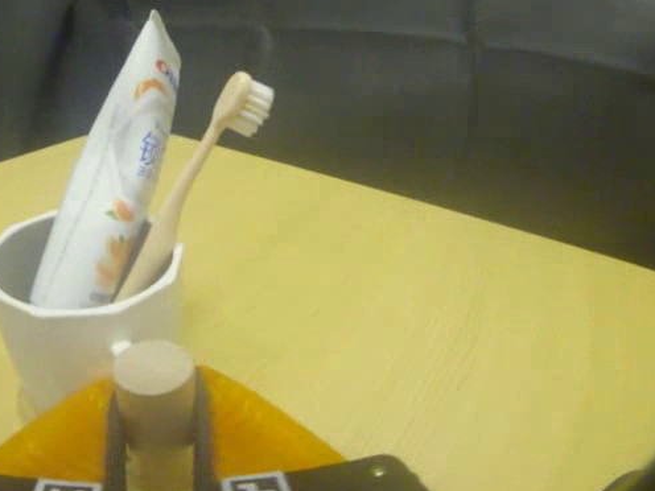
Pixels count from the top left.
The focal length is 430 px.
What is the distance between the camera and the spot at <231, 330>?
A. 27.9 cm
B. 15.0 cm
A
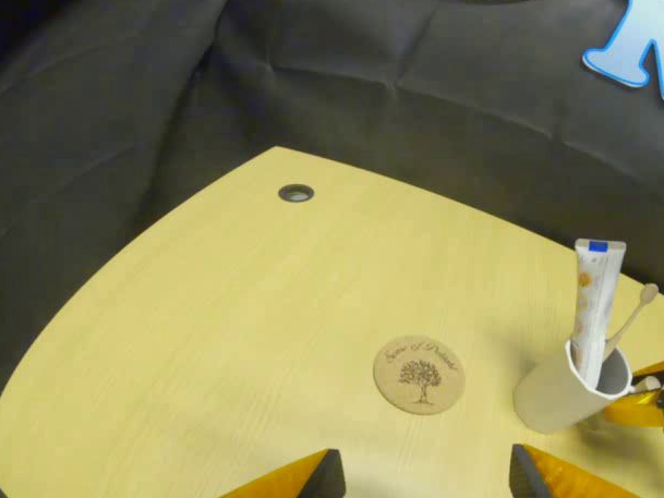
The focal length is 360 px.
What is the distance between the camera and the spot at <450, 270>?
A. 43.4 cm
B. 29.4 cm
A
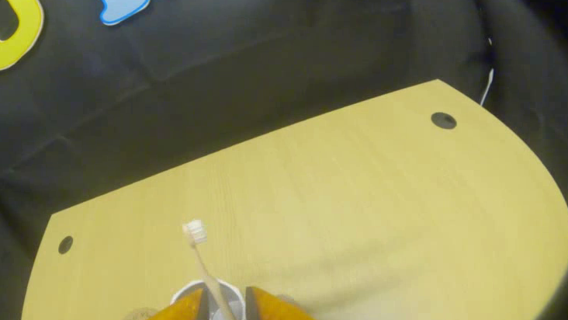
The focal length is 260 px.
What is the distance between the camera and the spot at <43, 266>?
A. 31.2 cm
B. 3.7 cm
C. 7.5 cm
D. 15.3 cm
A
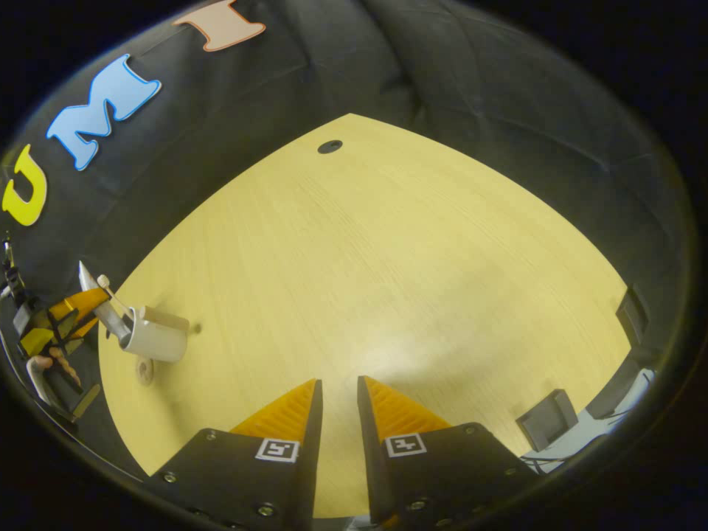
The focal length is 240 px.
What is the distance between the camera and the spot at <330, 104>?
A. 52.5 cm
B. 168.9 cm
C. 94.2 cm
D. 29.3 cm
A
